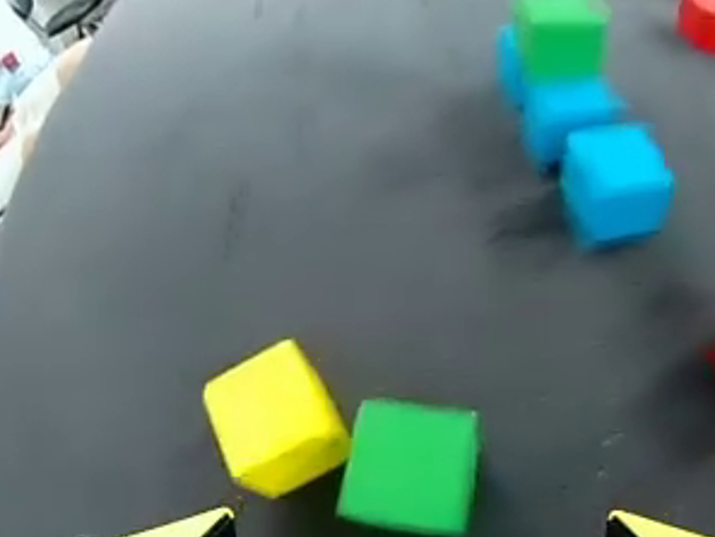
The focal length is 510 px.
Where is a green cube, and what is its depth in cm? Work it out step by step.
Location: (410, 465)
Opposite edges: (401, 530), (419, 406)
Apparent size = √((419 - 401)² + (530 - 406)²) = 125 px
Real size ≈ 3.2 cm
Distance = focal length × real size / apparent size = 510 × 3.2 / 125 = 13.1 cm
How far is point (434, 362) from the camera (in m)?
0.166
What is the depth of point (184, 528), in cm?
8.9
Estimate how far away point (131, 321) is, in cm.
19.0
